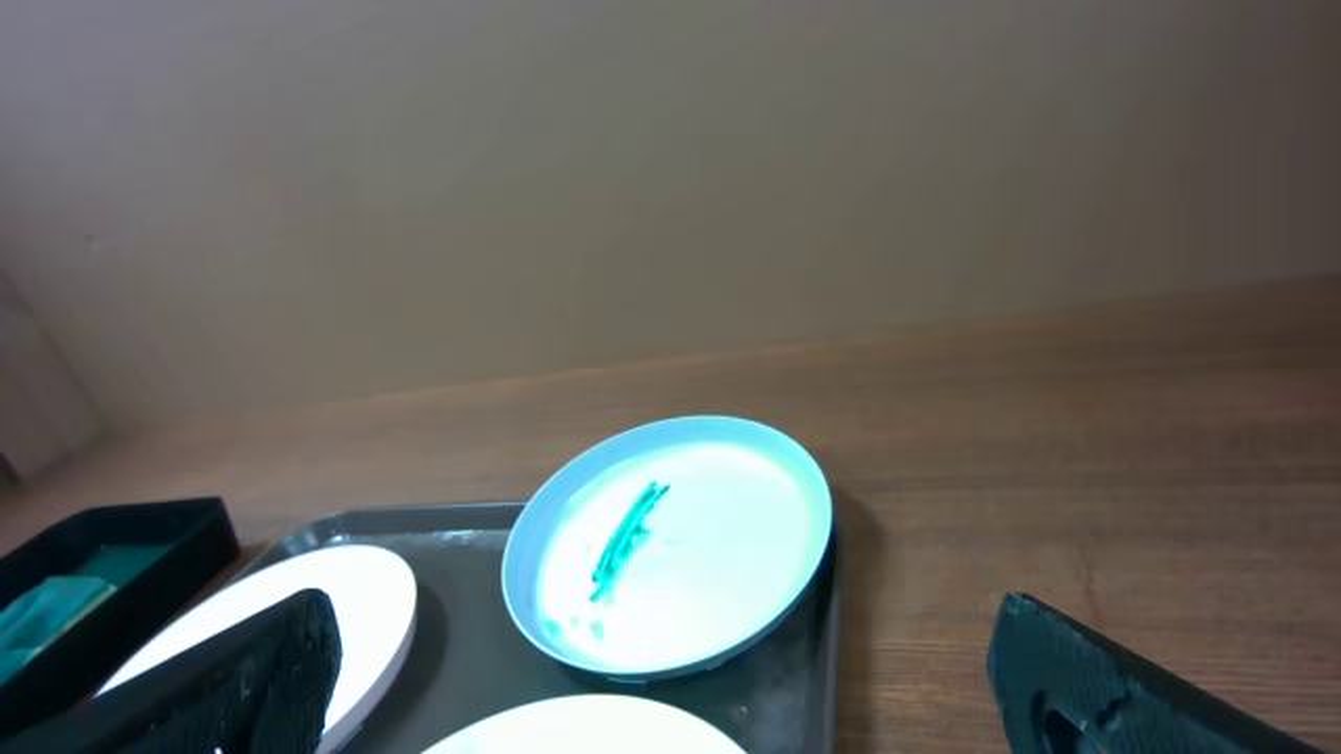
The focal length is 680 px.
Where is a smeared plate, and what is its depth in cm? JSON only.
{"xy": [654, 574], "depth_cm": 36.7}
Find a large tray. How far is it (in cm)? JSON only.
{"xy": [476, 671], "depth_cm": 34.9}
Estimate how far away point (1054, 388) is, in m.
0.456
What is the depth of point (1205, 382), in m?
0.421
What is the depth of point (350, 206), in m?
0.666
